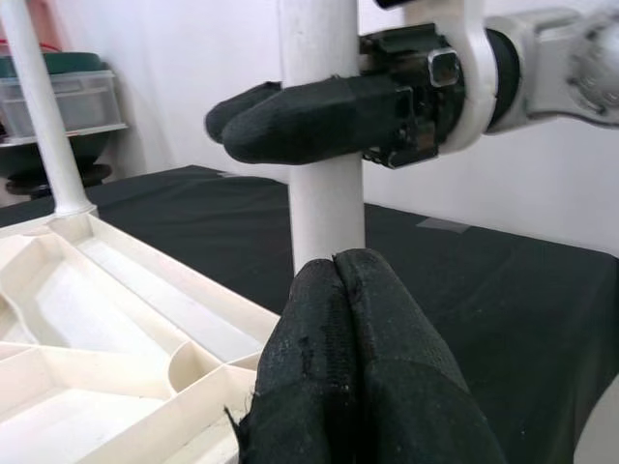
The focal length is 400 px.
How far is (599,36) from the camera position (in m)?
0.177

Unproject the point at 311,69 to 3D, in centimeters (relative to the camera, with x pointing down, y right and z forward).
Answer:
(-6.8, -0.1, 15.7)

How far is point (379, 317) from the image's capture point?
0.221 feet

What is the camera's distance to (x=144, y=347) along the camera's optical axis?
0.886ft

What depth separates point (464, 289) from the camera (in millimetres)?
378

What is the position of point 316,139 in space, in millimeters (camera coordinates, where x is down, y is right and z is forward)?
(-37, 1, 145)

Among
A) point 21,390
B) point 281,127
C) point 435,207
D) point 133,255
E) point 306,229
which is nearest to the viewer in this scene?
point 281,127

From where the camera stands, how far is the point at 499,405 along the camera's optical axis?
25.1 centimetres

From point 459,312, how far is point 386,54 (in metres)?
0.247

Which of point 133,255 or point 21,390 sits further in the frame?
point 133,255

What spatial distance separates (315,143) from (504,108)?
0.377 feet

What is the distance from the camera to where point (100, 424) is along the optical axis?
22.3cm

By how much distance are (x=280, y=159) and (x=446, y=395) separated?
0.109 metres

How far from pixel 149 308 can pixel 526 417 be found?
10.19 inches

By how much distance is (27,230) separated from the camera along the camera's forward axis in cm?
46.9

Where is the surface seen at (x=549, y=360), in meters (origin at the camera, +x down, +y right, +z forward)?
(0.083, 0.167, 0.287)

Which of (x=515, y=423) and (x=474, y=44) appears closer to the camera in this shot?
(x=474, y=44)

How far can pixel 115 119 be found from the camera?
1108 mm

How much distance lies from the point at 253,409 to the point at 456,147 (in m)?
0.169

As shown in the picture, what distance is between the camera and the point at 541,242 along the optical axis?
1.491 feet

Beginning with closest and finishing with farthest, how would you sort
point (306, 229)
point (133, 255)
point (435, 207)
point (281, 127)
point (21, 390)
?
point (281, 127), point (306, 229), point (21, 390), point (133, 255), point (435, 207)

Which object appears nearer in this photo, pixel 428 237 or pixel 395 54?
pixel 395 54

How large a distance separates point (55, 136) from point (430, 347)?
23.41 inches
